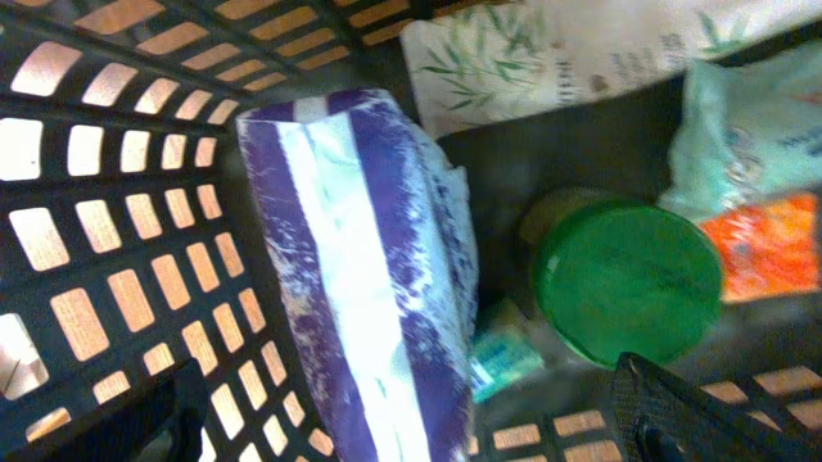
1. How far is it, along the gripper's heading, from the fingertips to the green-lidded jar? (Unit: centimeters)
6.4
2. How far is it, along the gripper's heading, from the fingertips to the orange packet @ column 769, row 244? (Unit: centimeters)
11.0
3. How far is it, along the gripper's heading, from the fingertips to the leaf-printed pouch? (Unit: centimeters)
12.6
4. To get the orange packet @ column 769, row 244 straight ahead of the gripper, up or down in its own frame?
down
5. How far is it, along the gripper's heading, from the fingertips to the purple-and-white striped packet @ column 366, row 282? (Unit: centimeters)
4.1
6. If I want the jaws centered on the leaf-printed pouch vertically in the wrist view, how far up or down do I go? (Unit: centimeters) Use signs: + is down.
-6.0
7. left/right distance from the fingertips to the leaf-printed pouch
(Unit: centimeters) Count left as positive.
-6.8
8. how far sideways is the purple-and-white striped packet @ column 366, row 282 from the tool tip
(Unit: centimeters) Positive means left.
1.4
